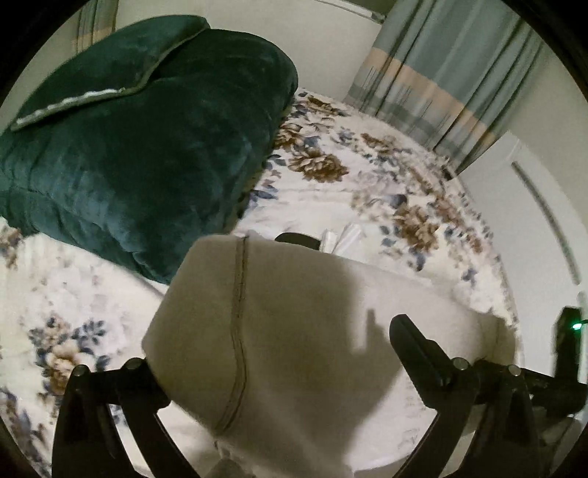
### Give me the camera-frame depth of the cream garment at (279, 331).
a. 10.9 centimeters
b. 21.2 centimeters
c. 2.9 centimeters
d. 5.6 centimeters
a.

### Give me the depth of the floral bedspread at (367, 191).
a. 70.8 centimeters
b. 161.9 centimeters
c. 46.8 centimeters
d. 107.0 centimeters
c.

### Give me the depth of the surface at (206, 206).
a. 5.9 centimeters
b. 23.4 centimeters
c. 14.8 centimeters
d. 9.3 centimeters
b.

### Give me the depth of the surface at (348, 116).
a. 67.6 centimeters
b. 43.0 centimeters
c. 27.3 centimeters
a.

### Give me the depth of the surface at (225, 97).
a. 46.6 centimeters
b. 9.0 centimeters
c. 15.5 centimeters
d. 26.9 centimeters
d.

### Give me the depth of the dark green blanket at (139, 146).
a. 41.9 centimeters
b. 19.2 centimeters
b.

